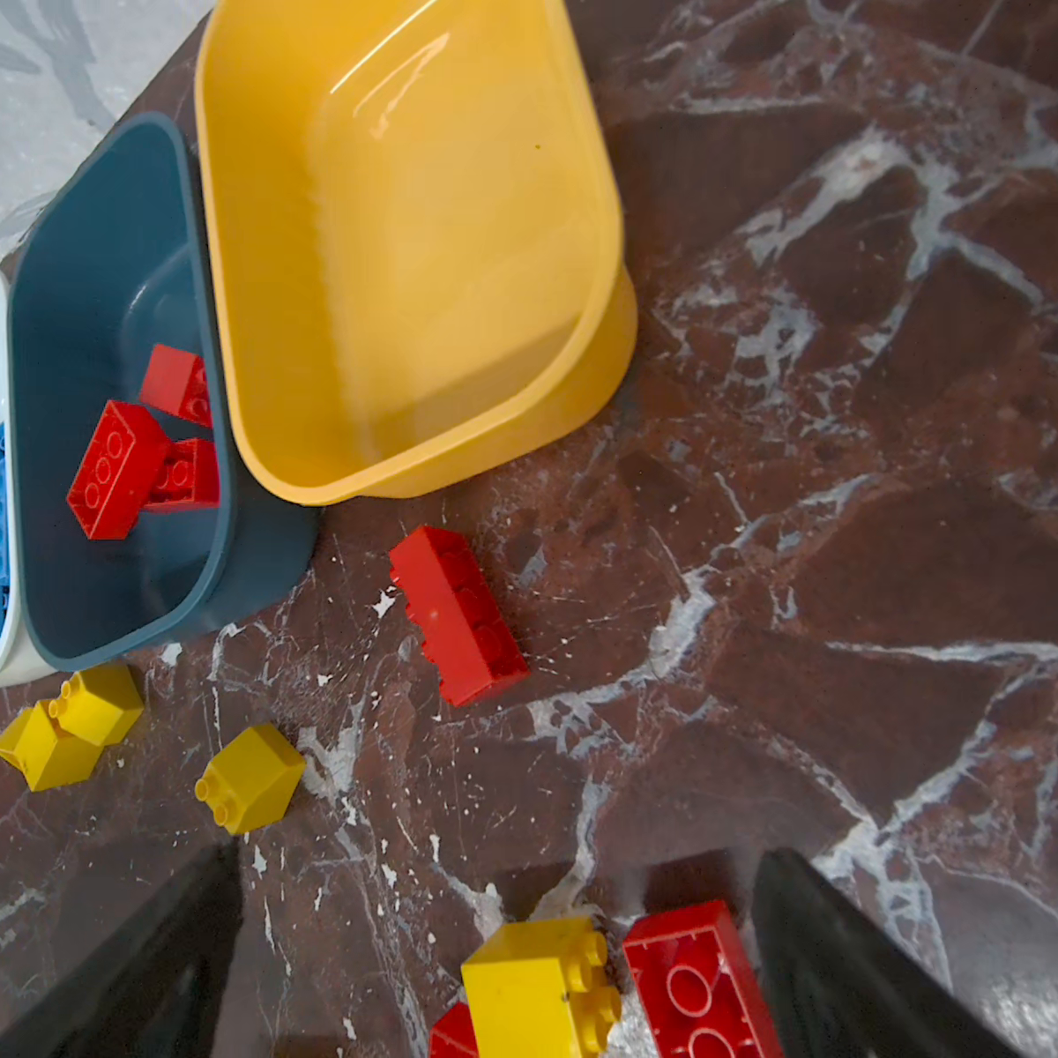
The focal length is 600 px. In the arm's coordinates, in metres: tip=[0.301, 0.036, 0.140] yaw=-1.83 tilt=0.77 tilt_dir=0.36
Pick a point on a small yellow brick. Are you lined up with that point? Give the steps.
Small yellow brick: at (248, 784)
Going straight down, the gripper lands at: (678, 738)
Offset right in the image ≈ -0.190 m
Offset up in the image ≈ -0.032 m
Image right, in the arm's axes = (cos(yaw), sin(yaw)) = (cos(-1.83), sin(-1.83)) = (-0.256, -0.967)
Image up, in the arm's axes = (-sin(yaw), cos(yaw)) = (0.967, -0.256)
Move = offset right · image right + offset up · image up = -0.190 · (-0.256, -0.967) + (-0.032) · (0.967, -0.256) = (0.018, 0.192) m
Goal = tip + move = (0.301, 0.036) + (0.018, 0.192) = (0.319, 0.228) m
Distance to move = √(0.018² + 0.192²) = 0.193 m
Lined up (within 0.02 m)? 0.193 ≥ 0.02, so no
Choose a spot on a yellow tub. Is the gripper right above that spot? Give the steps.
Yellow tub: at (413, 207)
Going straight down, the gripper lands at: (678, 738)
Offset right in the image ≈ -0.114 m
Offset up in the image ≈ 0.221 m
Image right, in the arm's axes = (cos(yaw), sin(yaw)) = (cos(-1.83), sin(-1.83)) = (-0.256, -0.967)
Image up, in the arm's axes = (-sin(yaw), cos(yaw)) = (0.967, -0.256)
Move = offset right · image right + offset up · image up = -0.114 · (-0.256, -0.967) + 0.221 · (0.967, -0.256) = (0.243, 0.054) m
Goal = tip + move = (0.301, 0.036) + (0.243, 0.054) = (0.544, 0.090) m
Distance to move = √(0.243² + 0.054²) = 0.249 m
Lined up (within 0.02 m)? 0.249 ≥ 0.02, so no
